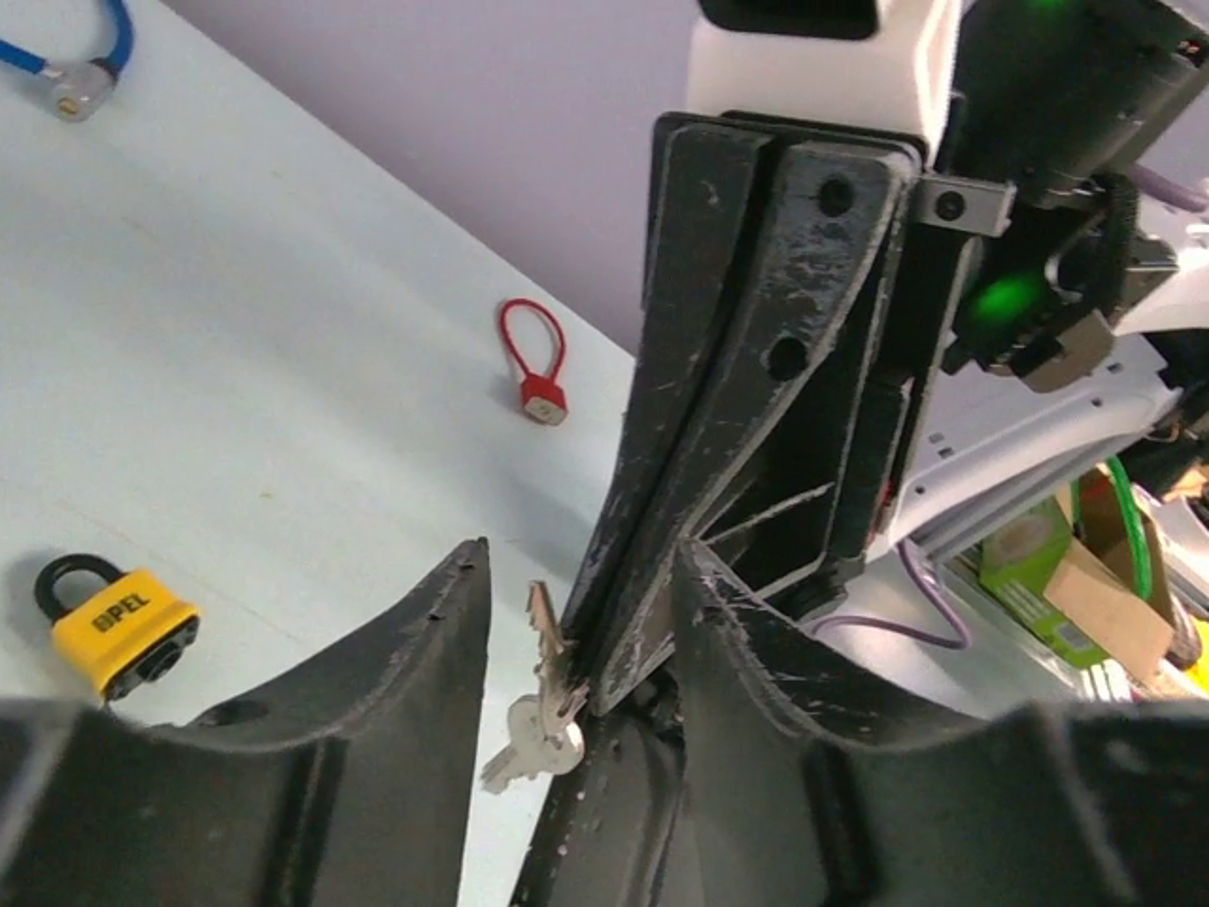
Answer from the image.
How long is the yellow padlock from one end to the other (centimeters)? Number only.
7.0
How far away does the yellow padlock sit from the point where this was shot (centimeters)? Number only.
33.6
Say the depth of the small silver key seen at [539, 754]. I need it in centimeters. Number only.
16.7
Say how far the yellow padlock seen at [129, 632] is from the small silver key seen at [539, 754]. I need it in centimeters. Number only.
24.8
